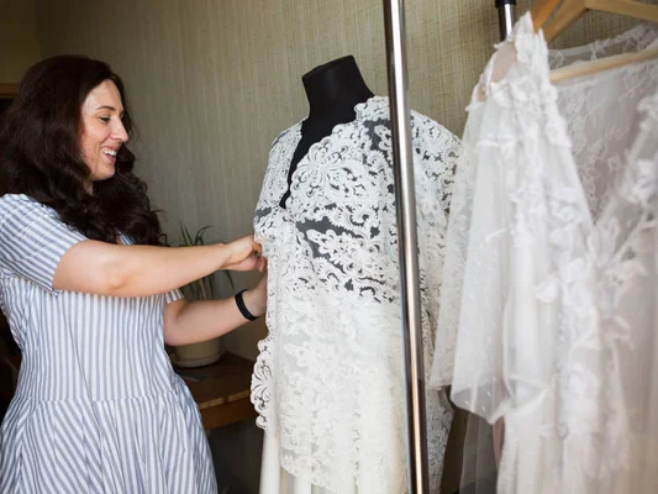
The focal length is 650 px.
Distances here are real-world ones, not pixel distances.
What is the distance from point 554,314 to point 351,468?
48 centimetres

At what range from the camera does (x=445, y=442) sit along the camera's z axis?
1101 millimetres

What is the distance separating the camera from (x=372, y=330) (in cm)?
105

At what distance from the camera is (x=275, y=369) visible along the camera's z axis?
1.15 metres

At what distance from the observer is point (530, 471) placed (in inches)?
30.5

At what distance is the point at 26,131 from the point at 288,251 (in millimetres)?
595

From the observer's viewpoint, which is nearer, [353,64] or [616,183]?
[616,183]

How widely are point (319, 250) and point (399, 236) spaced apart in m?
0.20

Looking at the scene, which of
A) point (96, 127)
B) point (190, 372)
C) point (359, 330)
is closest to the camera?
point (359, 330)

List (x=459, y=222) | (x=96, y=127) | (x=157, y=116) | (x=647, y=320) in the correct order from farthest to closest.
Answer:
(x=157, y=116) → (x=96, y=127) → (x=459, y=222) → (x=647, y=320)

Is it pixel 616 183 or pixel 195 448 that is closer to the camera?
pixel 616 183

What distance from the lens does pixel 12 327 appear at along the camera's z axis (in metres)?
1.31

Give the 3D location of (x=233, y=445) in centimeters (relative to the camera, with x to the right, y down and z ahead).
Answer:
(-34, 71, 232)

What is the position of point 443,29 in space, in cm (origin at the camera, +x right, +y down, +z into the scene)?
(22, -42, 127)

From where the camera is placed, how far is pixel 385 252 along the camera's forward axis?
1.04 meters

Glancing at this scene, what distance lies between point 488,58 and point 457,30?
10cm

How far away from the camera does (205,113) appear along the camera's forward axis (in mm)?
2162

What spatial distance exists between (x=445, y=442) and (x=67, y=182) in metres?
0.85

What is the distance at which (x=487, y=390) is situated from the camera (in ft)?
2.61

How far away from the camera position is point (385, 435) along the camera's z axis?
1054 millimetres

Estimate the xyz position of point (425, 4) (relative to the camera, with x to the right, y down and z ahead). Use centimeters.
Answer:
(19, -48, 129)

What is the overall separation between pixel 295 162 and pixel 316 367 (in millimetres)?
356
